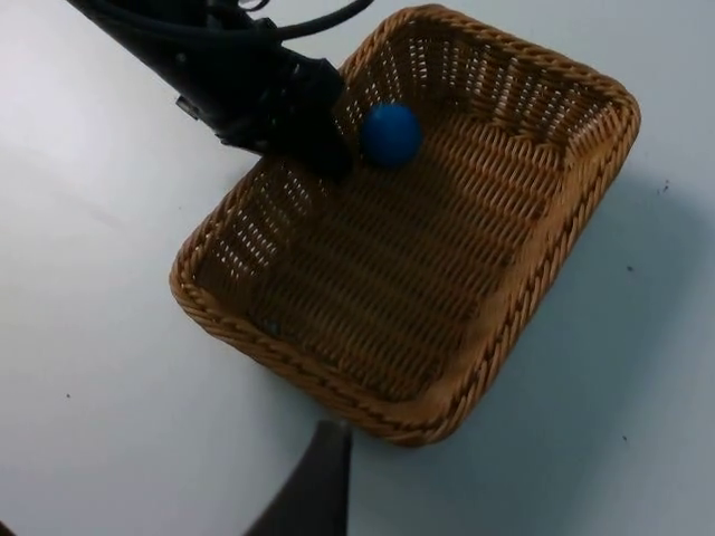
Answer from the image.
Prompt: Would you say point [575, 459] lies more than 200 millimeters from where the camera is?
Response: yes

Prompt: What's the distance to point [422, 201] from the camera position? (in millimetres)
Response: That's 489 millimeters.

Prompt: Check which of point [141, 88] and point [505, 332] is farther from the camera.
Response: Point [141, 88] is farther.

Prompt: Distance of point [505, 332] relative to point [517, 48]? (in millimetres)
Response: It's about 211 millimeters.

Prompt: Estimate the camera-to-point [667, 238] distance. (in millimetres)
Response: Looks like 479 millimeters.

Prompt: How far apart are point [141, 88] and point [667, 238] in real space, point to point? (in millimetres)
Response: Roughly 413 millimeters in a straight line.

